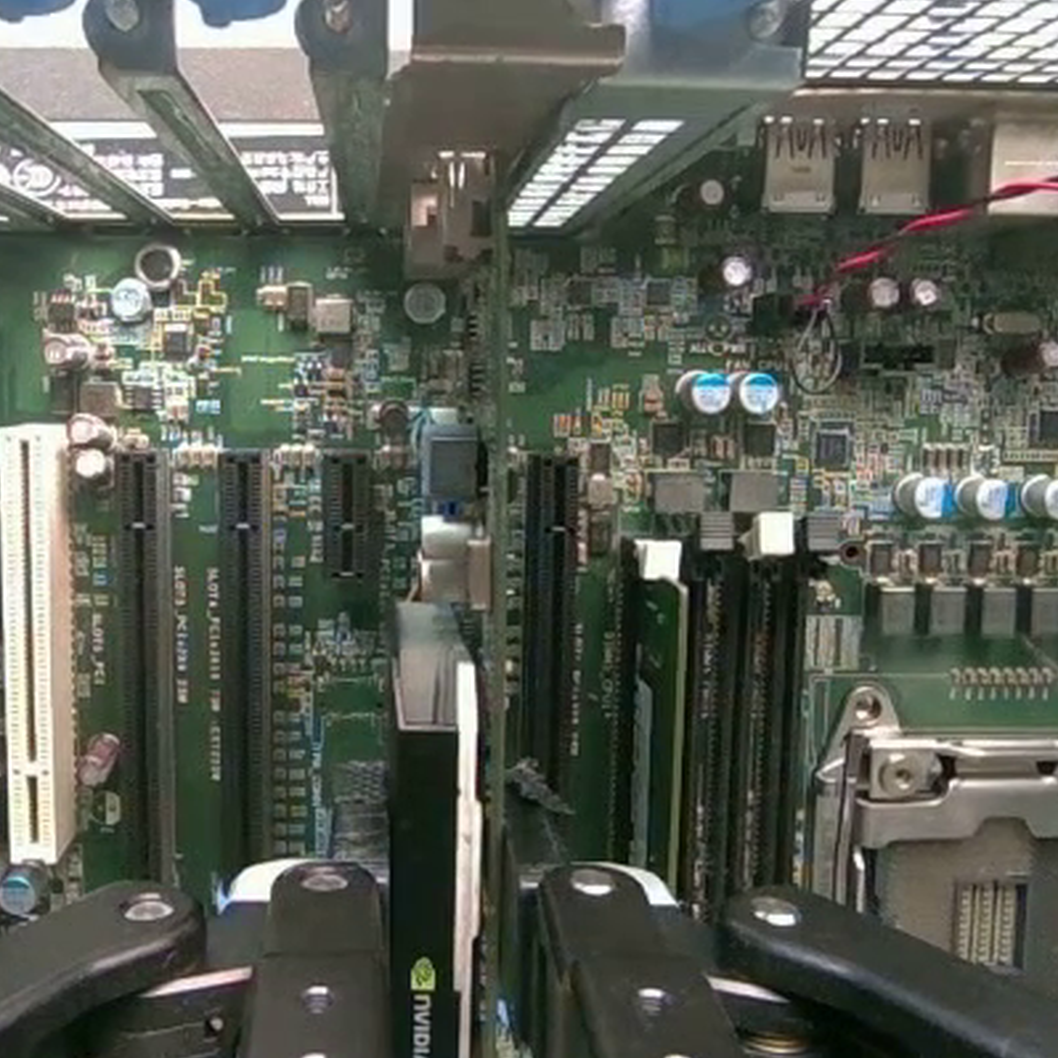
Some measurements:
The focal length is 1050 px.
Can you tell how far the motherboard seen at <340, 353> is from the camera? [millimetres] 210 millimetres
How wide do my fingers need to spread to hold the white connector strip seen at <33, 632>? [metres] 0.013 metres
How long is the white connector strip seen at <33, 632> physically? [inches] 3.4 inches
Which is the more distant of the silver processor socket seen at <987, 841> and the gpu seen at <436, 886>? the silver processor socket
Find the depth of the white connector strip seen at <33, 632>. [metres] 0.204 metres
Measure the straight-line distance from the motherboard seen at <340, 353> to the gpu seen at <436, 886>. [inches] 4.6 inches
